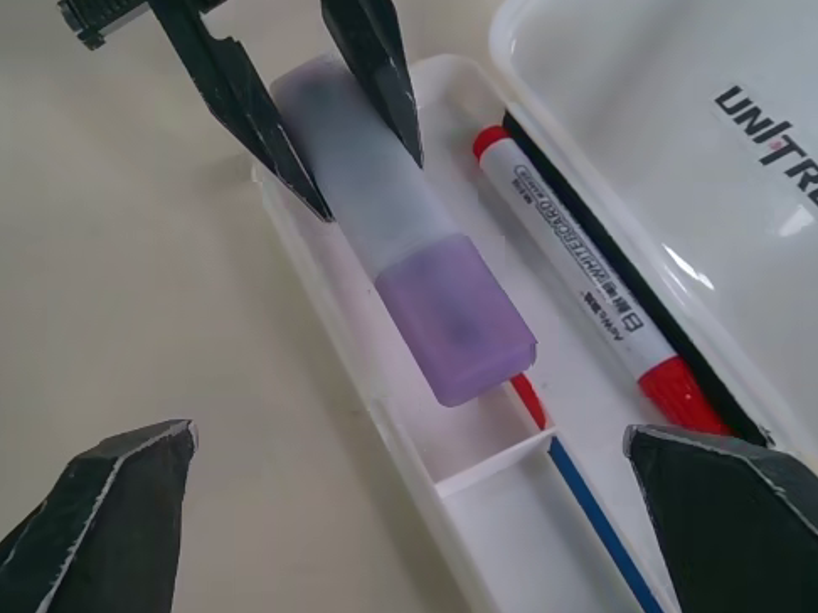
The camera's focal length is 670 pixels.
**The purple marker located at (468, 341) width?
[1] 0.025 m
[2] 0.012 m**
1

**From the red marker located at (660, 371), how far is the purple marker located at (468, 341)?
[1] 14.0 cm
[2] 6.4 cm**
2

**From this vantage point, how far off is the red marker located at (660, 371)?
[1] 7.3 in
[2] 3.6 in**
1

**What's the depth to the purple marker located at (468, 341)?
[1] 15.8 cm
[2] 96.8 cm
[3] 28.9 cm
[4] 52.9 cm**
1

